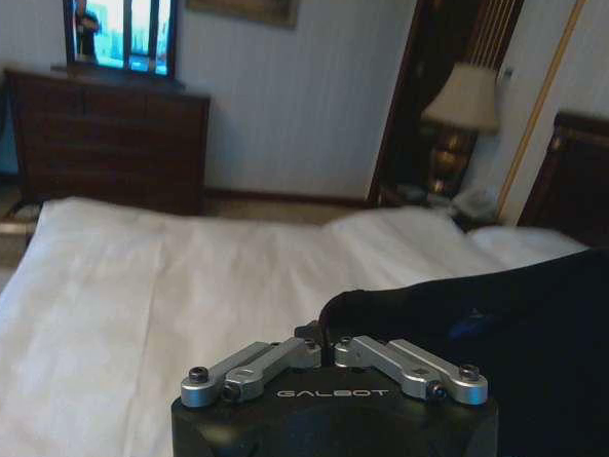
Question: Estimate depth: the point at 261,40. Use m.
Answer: 3.05

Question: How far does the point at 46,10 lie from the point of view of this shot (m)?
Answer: 2.60

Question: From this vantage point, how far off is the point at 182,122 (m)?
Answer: 2.67

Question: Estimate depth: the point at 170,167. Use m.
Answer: 2.76

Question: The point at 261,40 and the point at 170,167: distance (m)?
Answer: 1.19

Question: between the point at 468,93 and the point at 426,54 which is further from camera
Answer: point at 426,54

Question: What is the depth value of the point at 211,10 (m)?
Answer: 2.87

